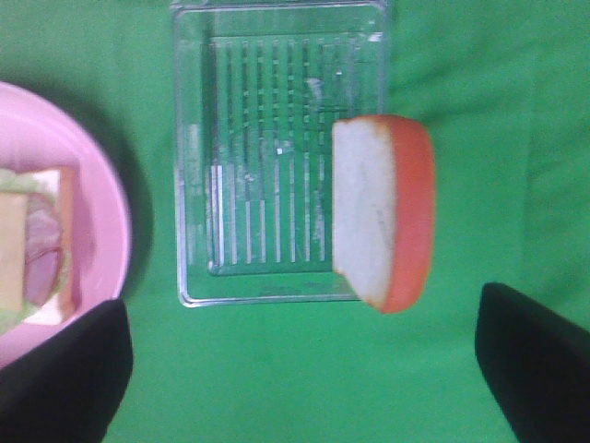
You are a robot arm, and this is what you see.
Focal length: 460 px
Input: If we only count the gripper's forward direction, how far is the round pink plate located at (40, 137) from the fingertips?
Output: Around 0.230 m forward.
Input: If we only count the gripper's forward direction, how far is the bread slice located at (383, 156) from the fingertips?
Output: Around 0.111 m forward.
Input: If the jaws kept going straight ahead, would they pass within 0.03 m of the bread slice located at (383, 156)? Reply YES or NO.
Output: NO.
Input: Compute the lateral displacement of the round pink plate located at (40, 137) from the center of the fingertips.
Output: I'd say 0.177 m to the left.
